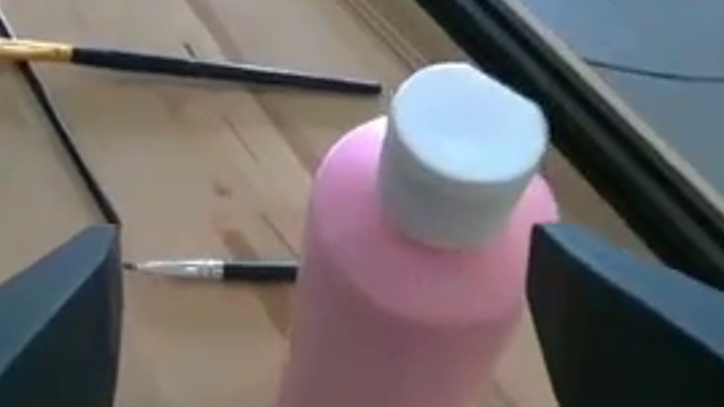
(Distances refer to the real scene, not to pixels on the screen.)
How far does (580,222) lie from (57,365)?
0.292m

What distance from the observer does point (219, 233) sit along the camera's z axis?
32.1 cm

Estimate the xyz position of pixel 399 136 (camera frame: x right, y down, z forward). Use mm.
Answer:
(6, -12, 149)

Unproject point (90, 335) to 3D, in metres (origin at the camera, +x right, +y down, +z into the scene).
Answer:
(-0.028, 0.013, 0.088)

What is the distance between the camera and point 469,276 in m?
0.165

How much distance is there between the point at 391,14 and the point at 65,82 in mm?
149

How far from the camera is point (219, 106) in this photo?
1.162ft

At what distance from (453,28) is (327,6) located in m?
0.058

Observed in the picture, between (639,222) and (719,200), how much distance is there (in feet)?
0.097

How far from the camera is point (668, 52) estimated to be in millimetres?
1646

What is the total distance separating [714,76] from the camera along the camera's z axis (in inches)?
64.21

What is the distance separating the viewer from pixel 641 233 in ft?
1.137

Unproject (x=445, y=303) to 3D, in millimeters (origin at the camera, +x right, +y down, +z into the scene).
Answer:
(14, 17, 164)

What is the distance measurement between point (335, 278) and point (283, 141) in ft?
0.612

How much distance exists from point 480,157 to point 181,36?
0.830 ft

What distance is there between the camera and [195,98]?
1.165ft

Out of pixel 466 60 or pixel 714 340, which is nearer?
pixel 714 340

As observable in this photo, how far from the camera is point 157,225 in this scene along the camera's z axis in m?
0.319

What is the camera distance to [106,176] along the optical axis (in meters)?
0.328
